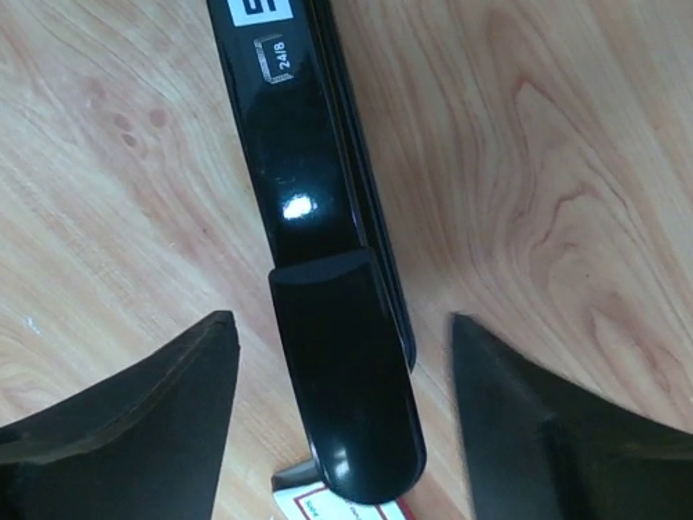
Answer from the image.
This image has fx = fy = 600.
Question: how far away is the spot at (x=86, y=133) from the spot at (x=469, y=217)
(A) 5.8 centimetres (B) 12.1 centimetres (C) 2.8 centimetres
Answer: (B) 12.1 centimetres

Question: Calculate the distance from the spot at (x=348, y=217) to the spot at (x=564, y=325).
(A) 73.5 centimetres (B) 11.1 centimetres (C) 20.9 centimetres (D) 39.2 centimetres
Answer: (B) 11.1 centimetres

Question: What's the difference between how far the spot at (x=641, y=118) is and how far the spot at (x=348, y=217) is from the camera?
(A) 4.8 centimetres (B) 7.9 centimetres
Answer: (A) 4.8 centimetres

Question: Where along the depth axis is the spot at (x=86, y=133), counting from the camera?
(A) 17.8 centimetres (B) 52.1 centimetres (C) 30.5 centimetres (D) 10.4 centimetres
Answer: (A) 17.8 centimetres

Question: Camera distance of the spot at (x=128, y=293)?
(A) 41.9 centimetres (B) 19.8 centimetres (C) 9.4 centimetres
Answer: (B) 19.8 centimetres

